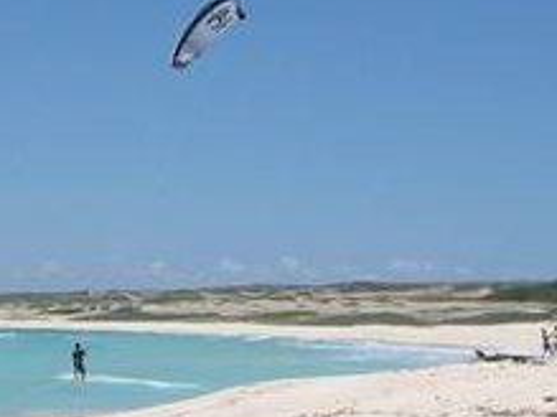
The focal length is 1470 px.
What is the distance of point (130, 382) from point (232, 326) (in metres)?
40.4

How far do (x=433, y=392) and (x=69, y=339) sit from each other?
162ft

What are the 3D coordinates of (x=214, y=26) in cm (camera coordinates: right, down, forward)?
(-86, -246, 1992)

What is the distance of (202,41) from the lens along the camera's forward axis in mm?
20046

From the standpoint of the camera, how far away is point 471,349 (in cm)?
4587

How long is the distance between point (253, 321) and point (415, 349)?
30.4m

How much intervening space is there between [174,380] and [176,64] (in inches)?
553

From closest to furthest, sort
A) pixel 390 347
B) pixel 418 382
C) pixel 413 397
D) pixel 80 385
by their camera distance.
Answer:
pixel 413 397 < pixel 418 382 < pixel 80 385 < pixel 390 347

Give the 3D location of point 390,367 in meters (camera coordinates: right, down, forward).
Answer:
(2.77, 3.96, 37.03)

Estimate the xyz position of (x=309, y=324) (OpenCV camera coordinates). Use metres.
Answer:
(1.43, 5.47, 69.94)

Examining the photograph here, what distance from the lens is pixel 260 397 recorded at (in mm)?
20890

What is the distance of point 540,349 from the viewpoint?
40996mm

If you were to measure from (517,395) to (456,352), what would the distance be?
29.4m

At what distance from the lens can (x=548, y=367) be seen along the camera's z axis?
22.0 m

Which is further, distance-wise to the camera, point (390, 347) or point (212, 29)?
point (390, 347)

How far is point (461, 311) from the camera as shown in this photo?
74516mm

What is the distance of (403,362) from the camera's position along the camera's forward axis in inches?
1561

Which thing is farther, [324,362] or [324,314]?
[324,314]

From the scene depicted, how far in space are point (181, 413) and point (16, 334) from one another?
2216 inches

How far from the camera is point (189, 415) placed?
18601mm

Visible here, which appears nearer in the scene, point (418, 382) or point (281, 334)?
point (418, 382)

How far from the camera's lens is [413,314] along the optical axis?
74048 millimetres

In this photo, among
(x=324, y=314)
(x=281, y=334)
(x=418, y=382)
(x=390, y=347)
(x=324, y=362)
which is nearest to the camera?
(x=418, y=382)
